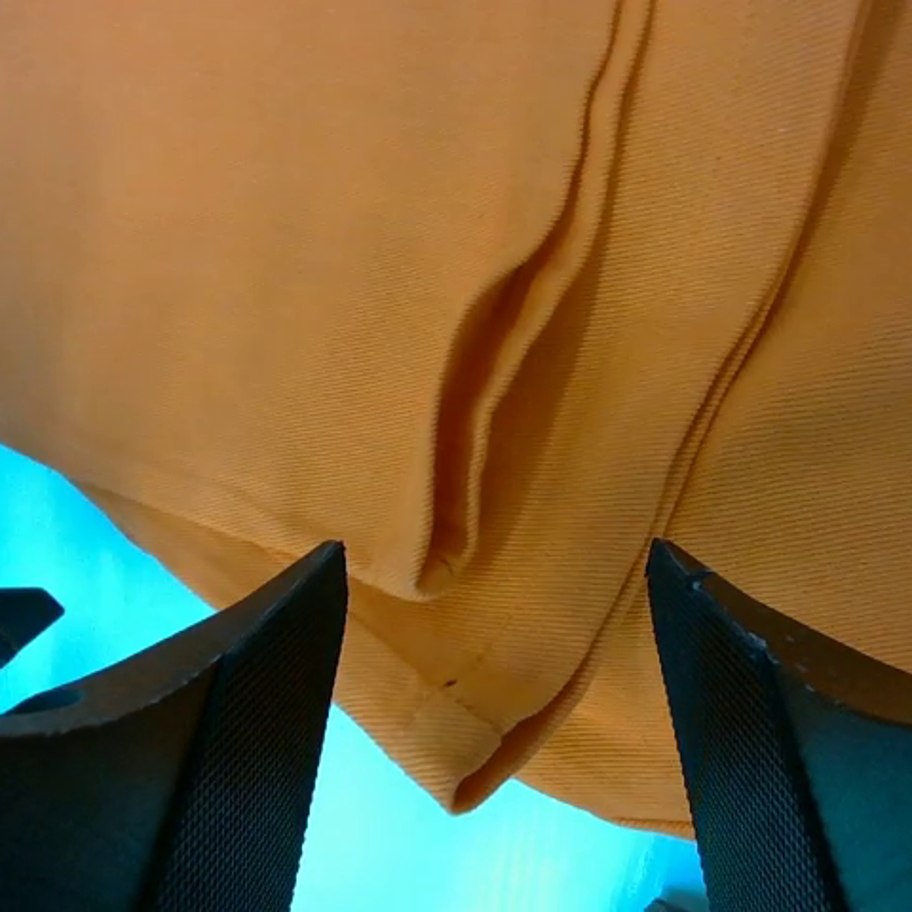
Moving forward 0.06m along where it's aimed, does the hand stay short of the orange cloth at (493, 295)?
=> yes
